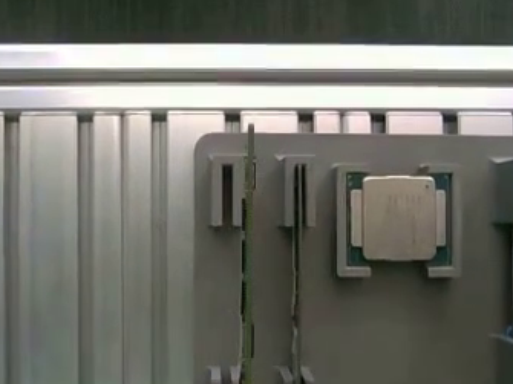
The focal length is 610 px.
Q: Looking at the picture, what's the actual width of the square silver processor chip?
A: ~1.5 inches
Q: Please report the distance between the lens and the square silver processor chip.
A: ~12.1 inches
